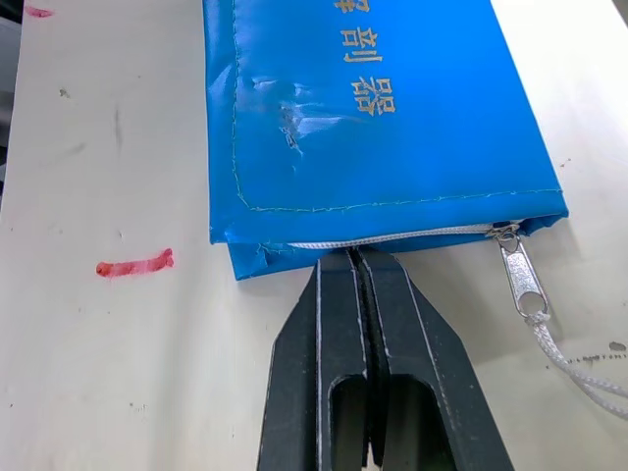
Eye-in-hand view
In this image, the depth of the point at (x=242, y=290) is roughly 0.101 m.
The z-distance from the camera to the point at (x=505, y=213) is 0.087 m.
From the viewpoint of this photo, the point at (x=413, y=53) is 0.101 m away.
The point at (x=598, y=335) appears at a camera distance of 0.096 m.
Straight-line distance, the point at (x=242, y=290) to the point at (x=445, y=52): 0.084 m.
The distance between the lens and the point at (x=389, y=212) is 0.088 m.
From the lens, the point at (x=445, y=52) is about 0.102 m away.
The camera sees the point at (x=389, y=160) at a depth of 0.092 m.
